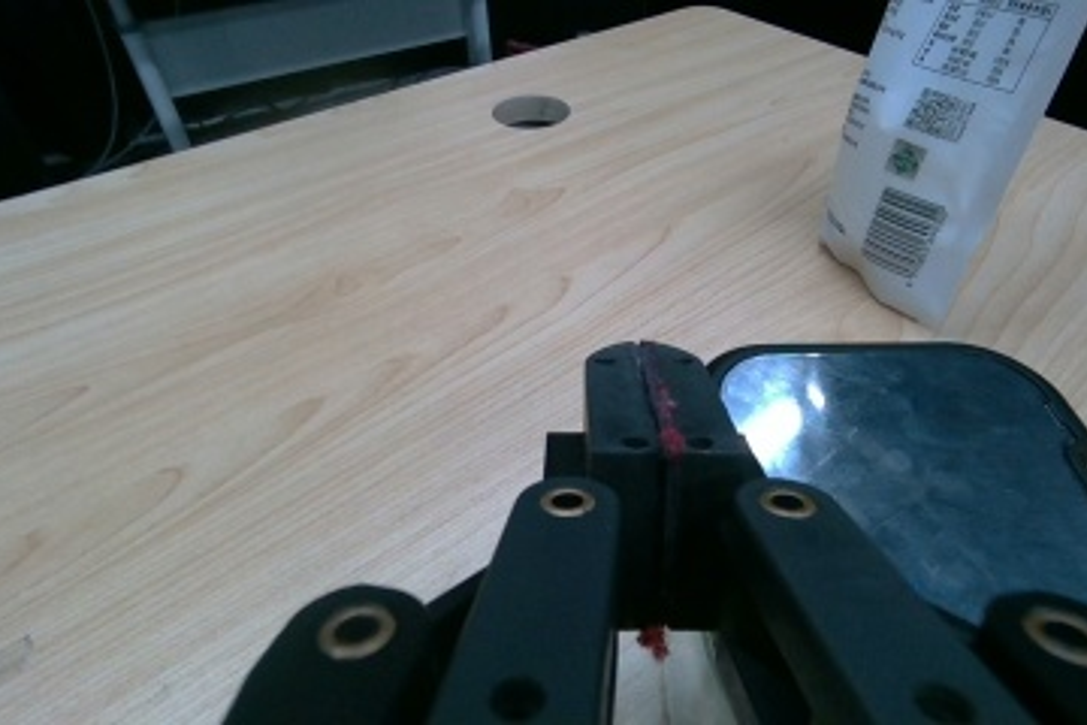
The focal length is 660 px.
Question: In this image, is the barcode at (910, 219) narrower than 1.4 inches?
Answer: yes

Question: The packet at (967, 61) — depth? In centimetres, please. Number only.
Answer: 22.8

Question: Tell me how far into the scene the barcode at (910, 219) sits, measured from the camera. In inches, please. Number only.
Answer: 10.1

